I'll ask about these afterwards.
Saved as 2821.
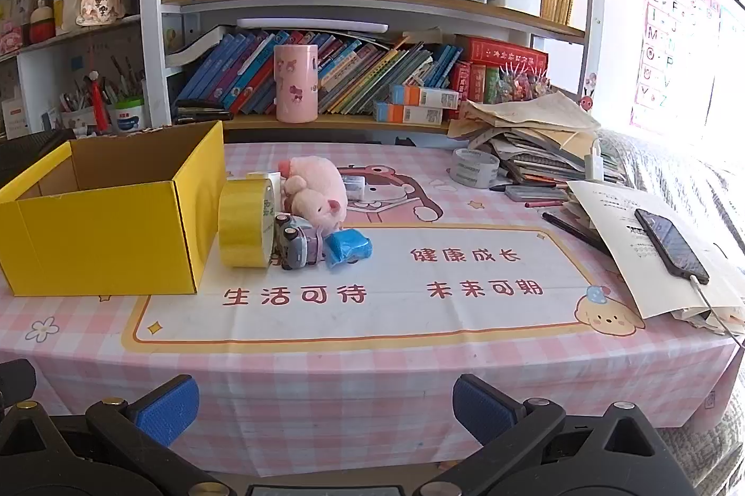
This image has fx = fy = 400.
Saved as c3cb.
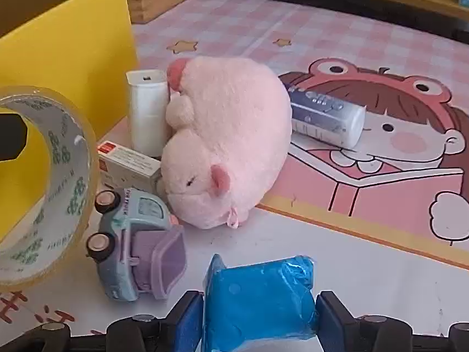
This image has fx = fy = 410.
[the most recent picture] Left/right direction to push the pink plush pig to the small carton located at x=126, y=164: left.
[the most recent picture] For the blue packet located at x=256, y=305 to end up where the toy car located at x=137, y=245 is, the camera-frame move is 2.3in to the left, 0.5in up and 2.6in forward.
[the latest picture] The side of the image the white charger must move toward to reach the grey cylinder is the right.
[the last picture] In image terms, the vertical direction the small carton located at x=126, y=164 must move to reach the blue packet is down.
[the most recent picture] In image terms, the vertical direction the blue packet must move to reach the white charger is up.
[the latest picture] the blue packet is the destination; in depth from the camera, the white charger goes closer
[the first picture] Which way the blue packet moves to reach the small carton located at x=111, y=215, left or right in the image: left.
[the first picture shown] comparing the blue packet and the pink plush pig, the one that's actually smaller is the blue packet.
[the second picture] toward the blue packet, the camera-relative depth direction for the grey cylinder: closer
